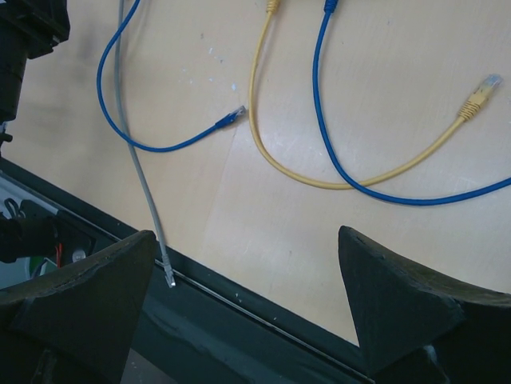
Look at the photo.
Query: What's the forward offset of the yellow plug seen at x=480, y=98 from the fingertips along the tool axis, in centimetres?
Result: Looks like 17.2 centimetres.
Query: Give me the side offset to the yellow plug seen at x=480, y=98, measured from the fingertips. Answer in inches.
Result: Estimate: 8.4 inches right.
